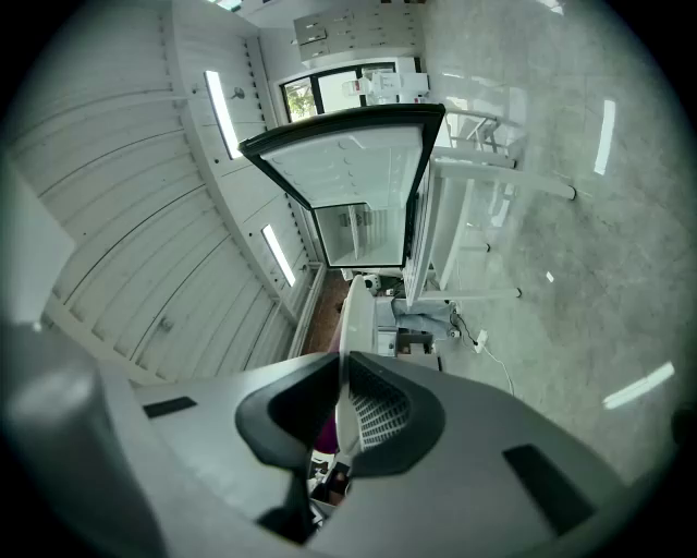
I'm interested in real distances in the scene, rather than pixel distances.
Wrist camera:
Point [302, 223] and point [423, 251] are 378 centimetres apart.
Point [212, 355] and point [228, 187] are 224 centimetres apart.
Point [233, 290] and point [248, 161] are 207 centimetres apart.
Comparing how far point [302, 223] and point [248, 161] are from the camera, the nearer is point [248, 161].
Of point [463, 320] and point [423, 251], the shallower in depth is point [423, 251].
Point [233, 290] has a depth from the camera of 206 centimetres.
